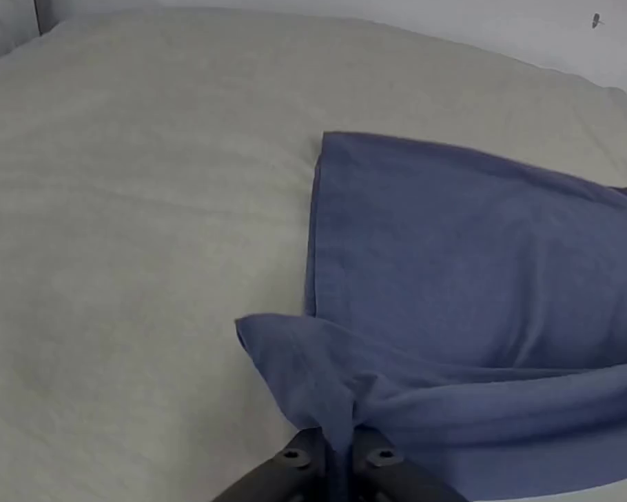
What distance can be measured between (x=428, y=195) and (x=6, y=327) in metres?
0.34

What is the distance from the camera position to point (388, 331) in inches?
9.10

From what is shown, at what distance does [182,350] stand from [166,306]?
0.114 feet

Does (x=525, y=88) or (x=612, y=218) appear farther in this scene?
(x=525, y=88)

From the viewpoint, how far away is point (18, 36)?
78.3cm

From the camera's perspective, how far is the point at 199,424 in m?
0.19

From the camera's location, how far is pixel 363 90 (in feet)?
1.62

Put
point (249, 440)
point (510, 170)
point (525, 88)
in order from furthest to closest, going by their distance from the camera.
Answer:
point (525, 88), point (510, 170), point (249, 440)

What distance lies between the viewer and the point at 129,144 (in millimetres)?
362

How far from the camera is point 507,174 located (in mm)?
357

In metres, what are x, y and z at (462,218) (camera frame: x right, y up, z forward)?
(0.122, 0.027, 0.306)

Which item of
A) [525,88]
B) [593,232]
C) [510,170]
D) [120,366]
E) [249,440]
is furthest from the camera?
[525,88]

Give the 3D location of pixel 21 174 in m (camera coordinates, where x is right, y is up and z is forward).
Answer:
(-0.295, 0.078, 0.323)

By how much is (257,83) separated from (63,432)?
44.5cm

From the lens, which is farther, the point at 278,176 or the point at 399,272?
the point at 278,176

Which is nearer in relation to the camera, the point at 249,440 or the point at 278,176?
the point at 249,440

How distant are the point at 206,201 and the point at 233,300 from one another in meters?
0.10

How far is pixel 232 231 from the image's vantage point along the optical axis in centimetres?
29.0

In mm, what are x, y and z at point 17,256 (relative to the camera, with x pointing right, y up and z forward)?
(-234, -3, 255)

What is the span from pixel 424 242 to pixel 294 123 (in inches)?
8.05

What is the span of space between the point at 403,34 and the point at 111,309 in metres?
0.84

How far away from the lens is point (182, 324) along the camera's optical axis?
234 mm

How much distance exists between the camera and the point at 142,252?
27.0 cm
